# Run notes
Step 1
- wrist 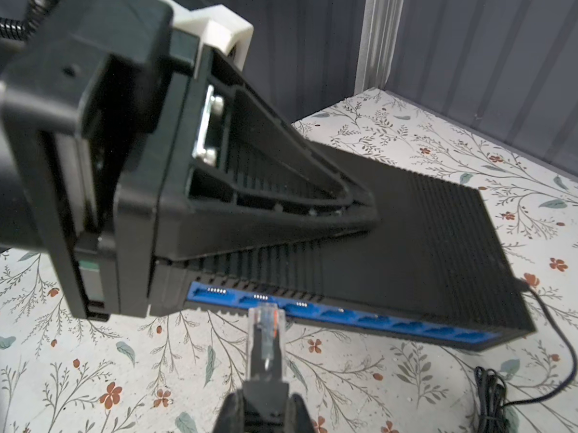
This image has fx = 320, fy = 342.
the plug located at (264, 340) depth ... 92 mm.
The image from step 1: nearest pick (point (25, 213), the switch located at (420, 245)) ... Point (25, 213).
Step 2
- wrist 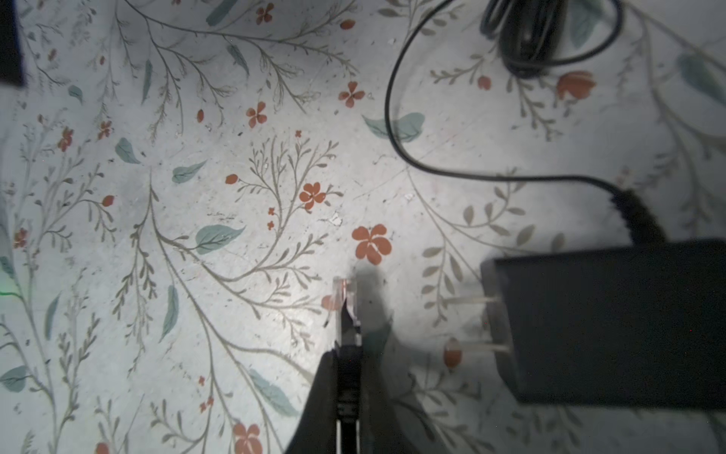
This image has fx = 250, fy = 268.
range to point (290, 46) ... 142 mm.
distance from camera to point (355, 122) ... 120 mm.
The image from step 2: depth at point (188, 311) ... 131 mm.
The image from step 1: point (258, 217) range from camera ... 86 mm.
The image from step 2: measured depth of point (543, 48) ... 97 mm.
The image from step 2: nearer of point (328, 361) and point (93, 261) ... Point (328, 361).
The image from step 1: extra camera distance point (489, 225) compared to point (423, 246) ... 23 mm.
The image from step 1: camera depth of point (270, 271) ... 97 mm.
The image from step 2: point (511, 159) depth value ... 96 mm.
